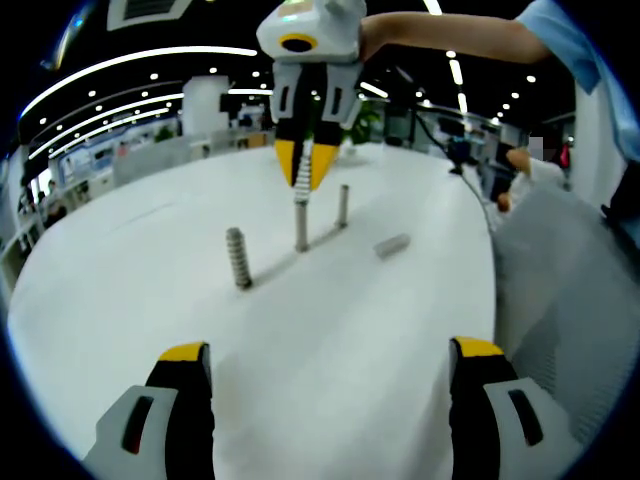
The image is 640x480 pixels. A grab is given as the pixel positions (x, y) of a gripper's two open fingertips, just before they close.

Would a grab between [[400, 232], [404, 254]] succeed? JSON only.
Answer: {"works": false, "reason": "slips"}

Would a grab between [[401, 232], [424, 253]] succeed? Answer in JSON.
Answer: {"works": false, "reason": "slips"}

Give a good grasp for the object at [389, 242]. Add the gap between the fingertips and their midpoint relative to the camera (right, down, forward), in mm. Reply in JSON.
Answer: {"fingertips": [[384, 240], [404, 252]], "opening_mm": 34, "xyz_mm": [85, 2, 255]}

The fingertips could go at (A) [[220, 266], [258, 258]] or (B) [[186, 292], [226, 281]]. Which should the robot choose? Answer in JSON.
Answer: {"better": "A", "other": "misses"}

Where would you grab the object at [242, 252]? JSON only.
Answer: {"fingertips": [[224, 269], [255, 255]]}

